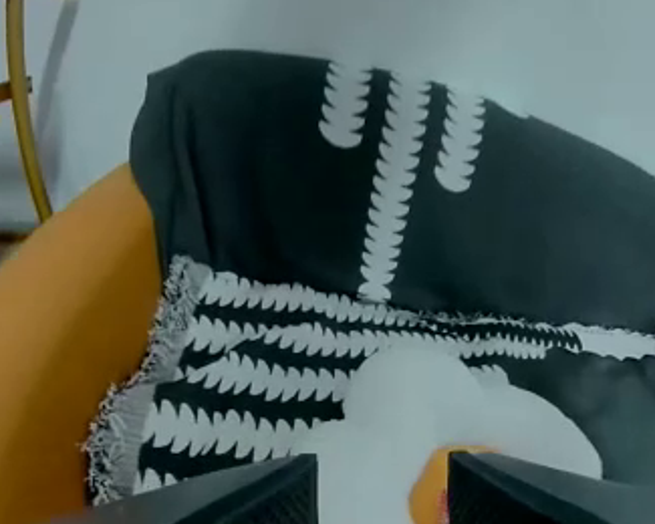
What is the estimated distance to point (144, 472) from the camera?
0.656ft

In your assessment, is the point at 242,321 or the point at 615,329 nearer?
the point at 242,321

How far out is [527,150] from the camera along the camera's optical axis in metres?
0.314

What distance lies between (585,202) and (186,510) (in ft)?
1.610

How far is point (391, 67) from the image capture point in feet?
1.071

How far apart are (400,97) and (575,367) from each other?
441 millimetres

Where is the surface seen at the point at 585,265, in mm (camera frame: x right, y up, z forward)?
(382, 7, 361)

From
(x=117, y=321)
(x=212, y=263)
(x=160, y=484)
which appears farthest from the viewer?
(x=212, y=263)

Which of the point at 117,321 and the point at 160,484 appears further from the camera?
the point at 117,321

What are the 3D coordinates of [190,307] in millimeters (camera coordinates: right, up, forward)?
(-154, -48, 333)

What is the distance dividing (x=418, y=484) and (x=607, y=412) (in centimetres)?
32.7

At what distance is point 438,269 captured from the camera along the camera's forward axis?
0.370 metres

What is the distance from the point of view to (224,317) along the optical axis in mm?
344

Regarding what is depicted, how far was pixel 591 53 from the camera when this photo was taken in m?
0.276

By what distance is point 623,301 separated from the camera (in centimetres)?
38.2

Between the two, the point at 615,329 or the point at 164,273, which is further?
the point at 615,329

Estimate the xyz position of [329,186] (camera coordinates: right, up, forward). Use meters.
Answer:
(0.001, 0.082, 0.333)

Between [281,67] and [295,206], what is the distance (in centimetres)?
14.9

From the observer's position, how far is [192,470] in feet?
0.688

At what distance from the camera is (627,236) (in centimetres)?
34.0

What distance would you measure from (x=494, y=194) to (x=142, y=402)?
427mm

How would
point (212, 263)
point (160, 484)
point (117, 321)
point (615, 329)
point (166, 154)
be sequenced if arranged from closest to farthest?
point (160, 484), point (117, 321), point (166, 154), point (212, 263), point (615, 329)

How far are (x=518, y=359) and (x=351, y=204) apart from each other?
30.8 cm
